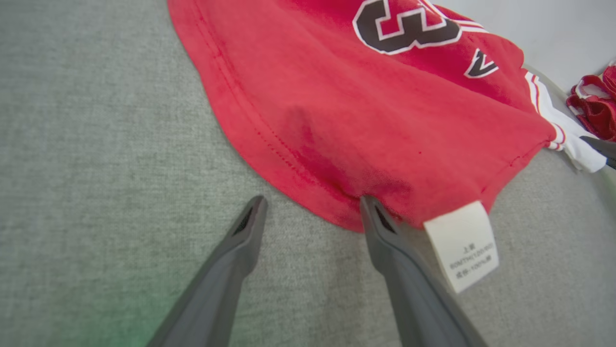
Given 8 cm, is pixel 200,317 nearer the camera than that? yes
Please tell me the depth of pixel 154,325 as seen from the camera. 7.0 cm.
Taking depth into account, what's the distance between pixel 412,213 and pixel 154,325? 10.7 cm
